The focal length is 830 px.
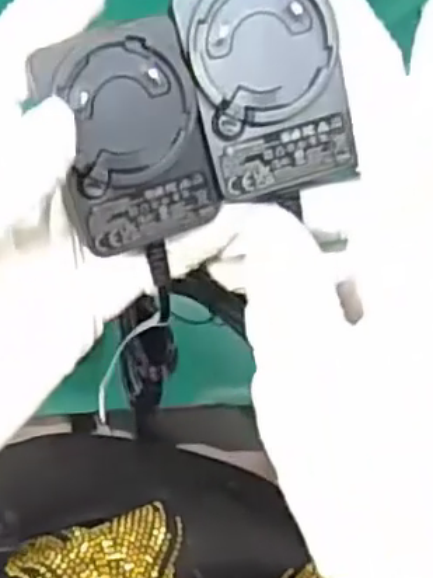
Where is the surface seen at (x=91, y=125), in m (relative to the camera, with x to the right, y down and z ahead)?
(-0.033, -0.043, 0.222)

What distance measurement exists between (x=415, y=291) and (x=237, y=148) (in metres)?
0.062

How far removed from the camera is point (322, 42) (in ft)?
0.744

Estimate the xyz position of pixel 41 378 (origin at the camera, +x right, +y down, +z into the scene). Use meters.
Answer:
(-0.054, 0.028, 0.253)

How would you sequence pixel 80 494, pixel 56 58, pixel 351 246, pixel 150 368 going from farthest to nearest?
1. pixel 80 494
2. pixel 150 368
3. pixel 351 246
4. pixel 56 58

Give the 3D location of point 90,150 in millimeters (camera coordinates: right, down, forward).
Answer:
(-34, -37, 223)

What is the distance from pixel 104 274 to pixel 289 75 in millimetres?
80

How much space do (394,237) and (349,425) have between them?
5.2cm

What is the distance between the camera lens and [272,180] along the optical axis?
0.235 m

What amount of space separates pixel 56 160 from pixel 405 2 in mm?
423

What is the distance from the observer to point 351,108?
232 mm

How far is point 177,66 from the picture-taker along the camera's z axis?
8.82 inches

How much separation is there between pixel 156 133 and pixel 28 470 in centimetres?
32.2

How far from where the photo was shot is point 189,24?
0.220m

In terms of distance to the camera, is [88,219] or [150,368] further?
[150,368]

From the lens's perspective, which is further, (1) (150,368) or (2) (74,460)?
(2) (74,460)

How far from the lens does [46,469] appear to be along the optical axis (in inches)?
19.58

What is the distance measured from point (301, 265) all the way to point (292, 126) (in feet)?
0.125

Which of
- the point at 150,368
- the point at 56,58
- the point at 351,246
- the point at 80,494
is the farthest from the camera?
the point at 80,494

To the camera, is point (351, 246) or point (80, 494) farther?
point (80, 494)

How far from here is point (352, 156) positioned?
0.770 ft

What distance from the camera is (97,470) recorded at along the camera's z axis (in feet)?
1.652

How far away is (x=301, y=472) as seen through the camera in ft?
0.750
